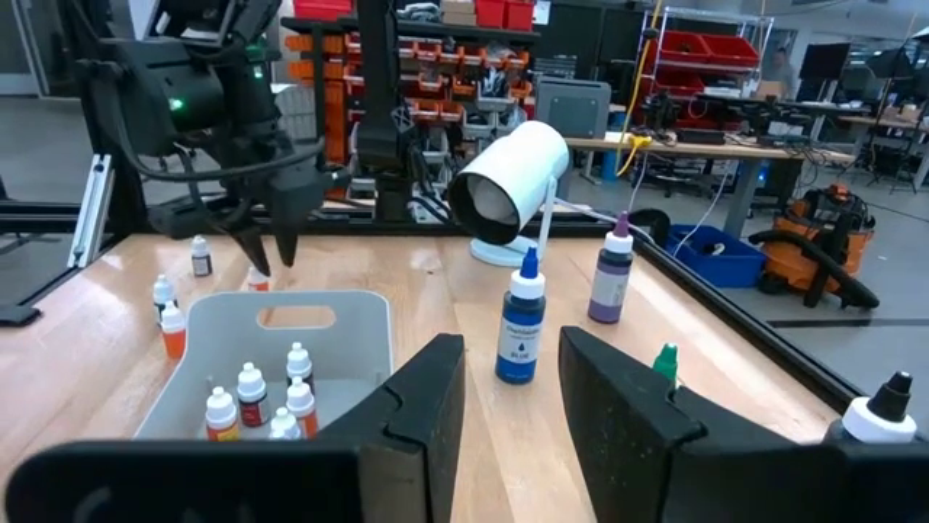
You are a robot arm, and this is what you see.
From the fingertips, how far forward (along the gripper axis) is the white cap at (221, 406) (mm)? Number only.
143
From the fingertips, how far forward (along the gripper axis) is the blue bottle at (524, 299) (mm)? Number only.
227
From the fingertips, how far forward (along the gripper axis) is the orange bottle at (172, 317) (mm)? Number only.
238
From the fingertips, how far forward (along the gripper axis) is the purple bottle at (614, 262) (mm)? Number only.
331
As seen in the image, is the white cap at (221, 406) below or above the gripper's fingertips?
below
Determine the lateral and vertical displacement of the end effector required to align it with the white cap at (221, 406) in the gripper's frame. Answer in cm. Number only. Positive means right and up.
(-16.3, -12.8)
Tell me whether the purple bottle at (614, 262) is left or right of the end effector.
right
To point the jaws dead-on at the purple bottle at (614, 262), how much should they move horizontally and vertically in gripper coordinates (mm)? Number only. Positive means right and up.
(131, -103)
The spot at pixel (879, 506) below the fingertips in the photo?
yes
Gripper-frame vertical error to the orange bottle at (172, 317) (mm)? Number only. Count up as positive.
-116
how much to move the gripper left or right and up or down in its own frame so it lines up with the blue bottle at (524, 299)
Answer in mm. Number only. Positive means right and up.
(32, -95)
